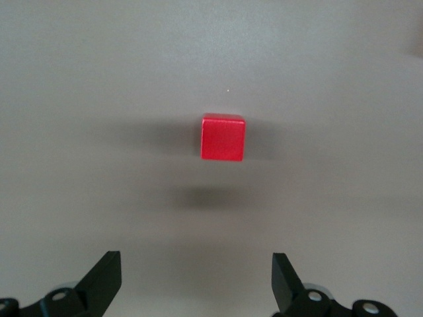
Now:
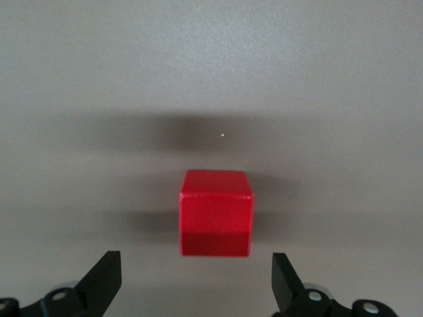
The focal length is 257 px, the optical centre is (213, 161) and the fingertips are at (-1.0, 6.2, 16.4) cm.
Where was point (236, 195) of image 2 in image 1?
[235, 121]
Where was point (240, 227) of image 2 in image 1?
[237, 141]
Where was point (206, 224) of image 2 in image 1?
[217, 139]
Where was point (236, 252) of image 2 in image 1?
[234, 157]
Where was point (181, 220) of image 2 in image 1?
[202, 136]
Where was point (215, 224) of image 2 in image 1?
[222, 139]
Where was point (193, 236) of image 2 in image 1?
[209, 145]
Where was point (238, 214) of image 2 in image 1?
[236, 133]
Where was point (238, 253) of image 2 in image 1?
[235, 158]
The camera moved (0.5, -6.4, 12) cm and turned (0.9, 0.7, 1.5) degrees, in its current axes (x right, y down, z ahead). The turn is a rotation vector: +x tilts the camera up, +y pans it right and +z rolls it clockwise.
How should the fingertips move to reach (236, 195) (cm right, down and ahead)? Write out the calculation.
Same point in image 1: (235, 121)
Lens distortion: small
Corrected for the turn = (235, 121) rotated by (-0.9, -0.7, -1.5) degrees = (231, 125)
Shift in y = 125 − 195 = -70 px
Pixels from centre = 125 − 161 = -36 px
Depth = (focal length × move down − pixels from centre × move ahead) / shift = (257 × (-6.4) − (-36) × 12) / (-70) = (-1644.8 − (-432)) / (-70) = -1212.8 / (-70) = 17.3 cm
Right of the camera = (x − centre x) × depth / focal length = (236 − 213) × 17.3 / 257 = 1.5 cm
Down from the camera = (y − centre y) × depth / focal length = (195 − 161) × 17.3 / 257 = 2.3 cm
Offset = (right, down, depth) − fingertips = (1.5, 2.3, 17.3) − (-1.0, 6.2, 16.4) = (2.5, -3.9, 0.9) cm
Between the fingers? no
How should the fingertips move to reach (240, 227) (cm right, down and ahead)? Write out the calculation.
Same point in image 1: (237, 141)
Lens distortion: small
Corrected for the turn = (237, 141) rotated by (-0.9, -0.7, -1.5) degrees = (233, 144)
Shift in y = 144 − 227 = -83 px
Pixels from centre = 144 − 161 = -17 px
Depth = (focal length × move down − pixels from centre × move ahead) / shift = (257 × (-6.4) − (-17) × 12) / (-83) = (-1644.8 − (-204)) / (-83) = -1440.8 / (-83) = 17.4 cm
Right of the camera = (x − centre x) × depth / focal length = (240 − 213) × 17.4 / 257 = 1.8 cm
Down from the camera = (y − centre y) × depth / focal length = (227 − 161) × 17.4 / 257 = 4.5 cm
Offset = (right, down, depth) − fingertips = (1.8, 4.5, 17.4) − (-1.0, 6.2, 16.4) = (2.8, -1.7, 1.0) cm
Between the fingers? maybe
